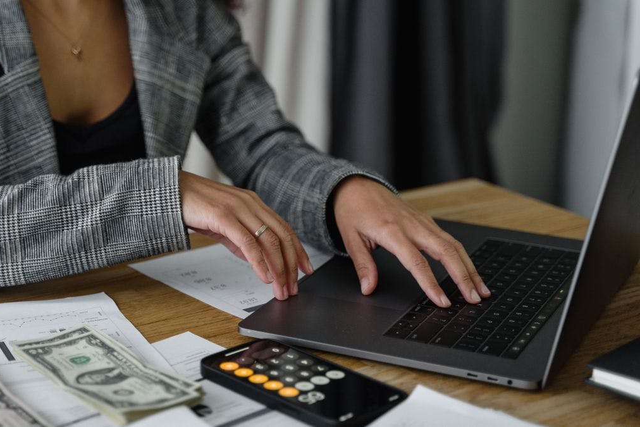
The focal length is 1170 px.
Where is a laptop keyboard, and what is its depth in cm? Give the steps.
Position in the image: (504, 309)
Opposite edges: (387, 335), (578, 254)
Span in pixels = √((578 − 387)² + (335 − 254)²) = 207 px
Actual span ≈ 16.1 cm
Distance from the camera = focal length × actual span ÷ span in pixels = 1170 × 16.1 ÷ 207 = 91.0 cm
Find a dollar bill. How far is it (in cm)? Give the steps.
Position in the image: (105, 373)
Opposite edges: (10, 343), (193, 403)
Span in pixels = √((193 − 10)² + (403 − 343)²) = 193 px
Actual span ≈ 13.3 cm
Distance from the camera = focal length × actual span ÷ span in pixels = 1170 × 13.3 ÷ 193 = 80.6 cm
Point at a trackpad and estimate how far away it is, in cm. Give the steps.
Position in the image: (349, 284)
Opposite edges: (302, 281), (440, 276)
Span in pixels = √((440 − 302)² + (281 − 276)²) = 138 px
Actual span ≈ 11.5 cm
Distance from the camera = focal length × actual span ÷ span in pixels = 1170 × 11.5 ÷ 138 = 97.5 cm
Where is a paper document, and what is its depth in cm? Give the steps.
Position in the image: (217, 277)
Opposite edges: (129, 265), (326, 260)
Span in pixels = √((326 − 129)² + (265 − 260)²) = 197 px
Actual span ≈ 17.4 cm
Distance from the camera = focal length × actual span ÷ span in pixels = 1170 × 17.4 ÷ 197 = 103.3 cm
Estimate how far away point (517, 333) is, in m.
0.858
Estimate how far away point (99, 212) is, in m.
0.977
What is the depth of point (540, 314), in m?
0.894
